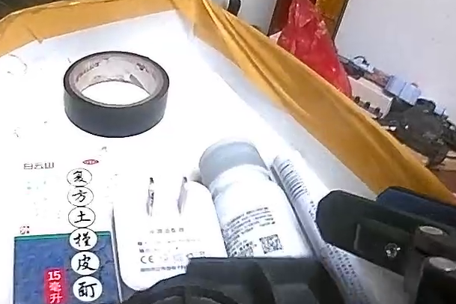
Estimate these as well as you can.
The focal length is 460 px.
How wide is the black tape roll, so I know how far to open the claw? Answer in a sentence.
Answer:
The breadth of the black tape roll is about 2.1 inches.
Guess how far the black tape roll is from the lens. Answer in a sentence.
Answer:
From where the picture was taken, the black tape roll is about 8.7 inches away.
